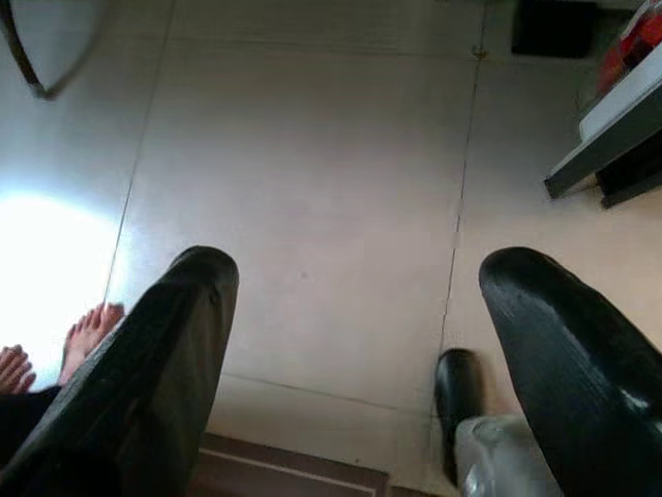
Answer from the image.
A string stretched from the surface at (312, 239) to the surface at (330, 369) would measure 20.3 centimeters.
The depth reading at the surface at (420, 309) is 64.1 centimeters.
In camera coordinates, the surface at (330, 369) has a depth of 65.0 centimeters.
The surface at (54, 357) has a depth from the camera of 72.3 centimeters.
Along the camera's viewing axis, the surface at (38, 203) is 77.5 centimeters out.
